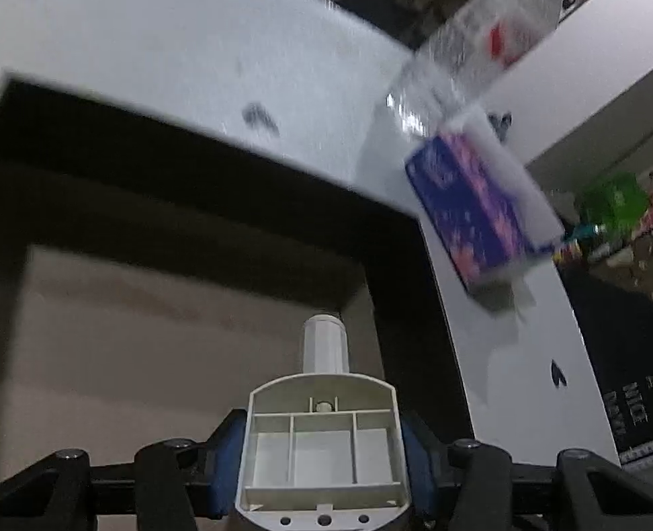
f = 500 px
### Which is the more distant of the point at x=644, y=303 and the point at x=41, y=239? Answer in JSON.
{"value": "point at x=644, y=303"}

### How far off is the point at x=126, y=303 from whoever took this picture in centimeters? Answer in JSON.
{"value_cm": 20}

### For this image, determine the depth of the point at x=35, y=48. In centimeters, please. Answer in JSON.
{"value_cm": 24}

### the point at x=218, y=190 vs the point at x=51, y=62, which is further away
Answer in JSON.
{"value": "point at x=51, y=62"}

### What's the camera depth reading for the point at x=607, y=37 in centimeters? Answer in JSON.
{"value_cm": 143}

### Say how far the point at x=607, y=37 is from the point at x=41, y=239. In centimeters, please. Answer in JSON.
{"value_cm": 184}

